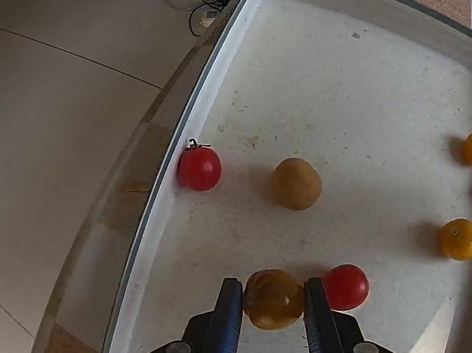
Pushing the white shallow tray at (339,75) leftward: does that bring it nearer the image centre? yes
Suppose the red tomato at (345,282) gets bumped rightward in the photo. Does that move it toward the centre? no
